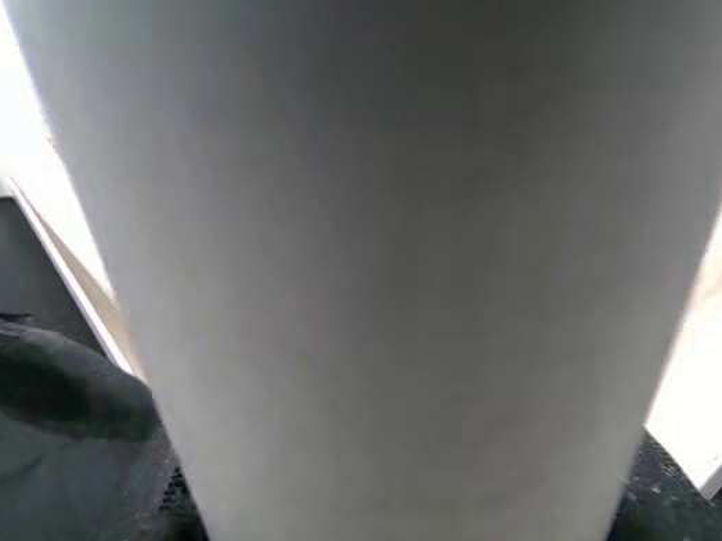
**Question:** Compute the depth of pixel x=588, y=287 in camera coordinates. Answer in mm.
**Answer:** 45mm.

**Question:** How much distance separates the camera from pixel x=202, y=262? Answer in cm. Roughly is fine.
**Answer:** 4cm.

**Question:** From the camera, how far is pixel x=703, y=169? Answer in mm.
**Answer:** 44mm.

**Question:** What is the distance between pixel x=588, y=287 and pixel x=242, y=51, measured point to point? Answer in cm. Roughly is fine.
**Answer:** 3cm.

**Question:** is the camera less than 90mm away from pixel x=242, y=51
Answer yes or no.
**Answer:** Yes.

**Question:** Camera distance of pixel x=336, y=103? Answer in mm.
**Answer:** 38mm.

